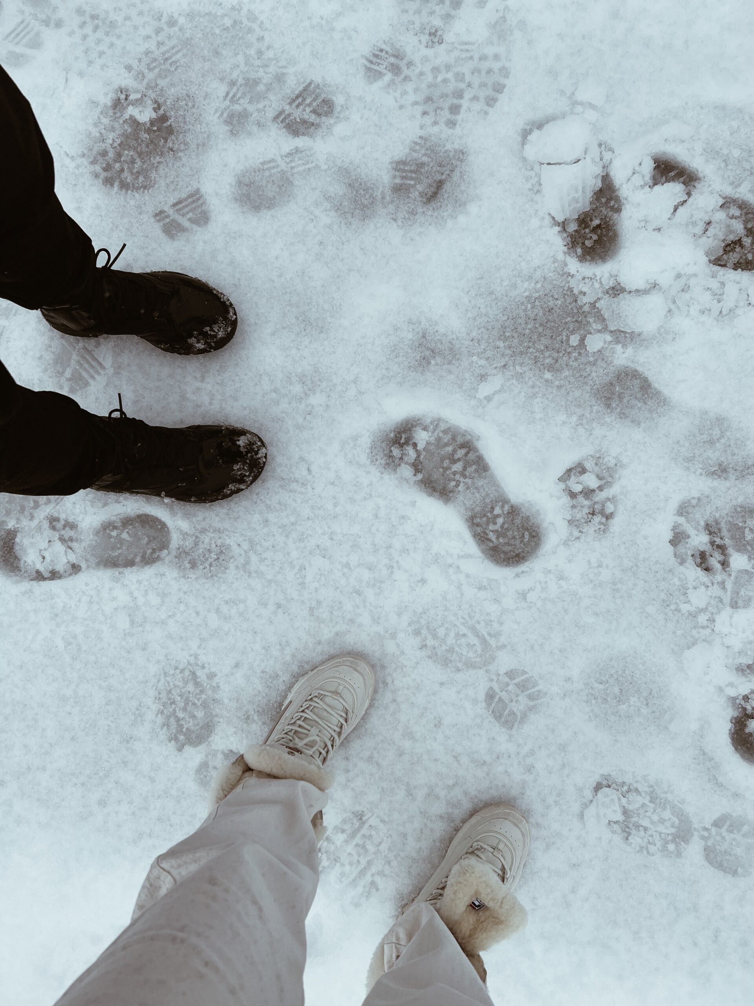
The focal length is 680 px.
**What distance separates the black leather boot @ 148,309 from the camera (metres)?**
0.948

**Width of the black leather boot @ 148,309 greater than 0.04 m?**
Yes

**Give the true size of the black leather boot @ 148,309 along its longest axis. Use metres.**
0.270

